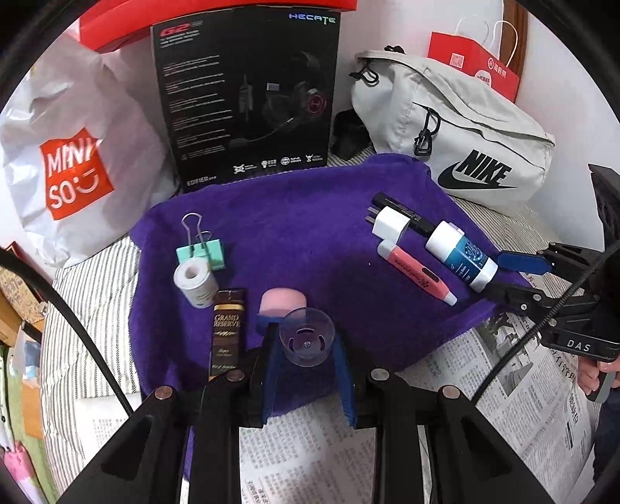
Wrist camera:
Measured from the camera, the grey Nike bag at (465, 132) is 0.226 m away.
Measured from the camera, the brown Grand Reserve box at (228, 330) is 0.160 m away.
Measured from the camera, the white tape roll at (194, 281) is 0.160 m away.
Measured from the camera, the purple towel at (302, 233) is 0.233 m away.
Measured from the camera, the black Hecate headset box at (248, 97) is 0.213 m away.
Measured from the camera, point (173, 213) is 0.213 m away.
